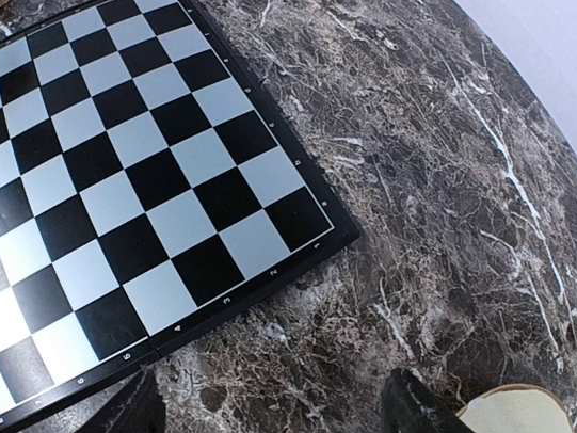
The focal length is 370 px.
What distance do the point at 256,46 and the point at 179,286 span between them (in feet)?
0.66

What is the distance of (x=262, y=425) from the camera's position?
0.645ft

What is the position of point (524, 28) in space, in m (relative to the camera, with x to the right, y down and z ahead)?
(0.302, -0.234, 0.355)

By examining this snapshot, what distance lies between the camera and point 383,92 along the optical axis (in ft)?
0.97

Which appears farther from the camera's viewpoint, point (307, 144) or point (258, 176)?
point (307, 144)

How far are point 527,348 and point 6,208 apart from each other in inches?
15.93

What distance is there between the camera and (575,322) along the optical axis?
0.28m

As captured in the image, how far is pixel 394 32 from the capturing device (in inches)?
12.87

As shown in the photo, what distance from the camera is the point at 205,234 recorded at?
0.21 meters

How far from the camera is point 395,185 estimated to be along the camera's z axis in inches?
10.59

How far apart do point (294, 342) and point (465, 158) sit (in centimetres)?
21.4

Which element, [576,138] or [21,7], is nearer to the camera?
[21,7]

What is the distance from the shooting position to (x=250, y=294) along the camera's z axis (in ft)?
0.67

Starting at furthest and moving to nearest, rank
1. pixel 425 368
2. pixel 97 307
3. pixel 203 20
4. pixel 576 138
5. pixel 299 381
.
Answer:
1. pixel 576 138
2. pixel 203 20
3. pixel 425 368
4. pixel 299 381
5. pixel 97 307

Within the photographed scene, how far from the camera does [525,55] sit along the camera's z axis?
37.5 centimetres

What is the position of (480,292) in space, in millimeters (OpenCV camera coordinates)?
(152, 61, 259)

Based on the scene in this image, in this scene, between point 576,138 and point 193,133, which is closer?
point 193,133

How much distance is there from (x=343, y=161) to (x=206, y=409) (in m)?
0.19

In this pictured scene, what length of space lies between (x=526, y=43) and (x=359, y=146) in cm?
31.5

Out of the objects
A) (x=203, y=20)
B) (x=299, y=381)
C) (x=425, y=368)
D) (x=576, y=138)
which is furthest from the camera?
(x=576, y=138)

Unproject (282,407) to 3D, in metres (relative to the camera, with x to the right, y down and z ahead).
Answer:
(-0.003, 0.117, 0.203)

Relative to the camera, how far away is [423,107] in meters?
0.30

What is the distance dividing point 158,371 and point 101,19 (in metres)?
0.26
